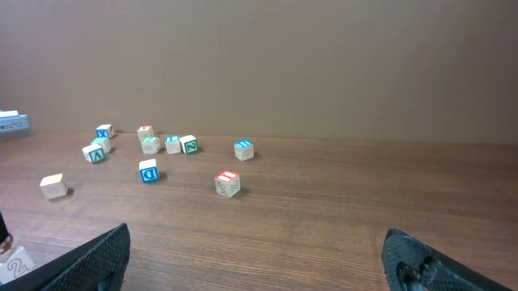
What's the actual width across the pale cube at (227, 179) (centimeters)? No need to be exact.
4
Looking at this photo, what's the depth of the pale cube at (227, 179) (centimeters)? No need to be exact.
42
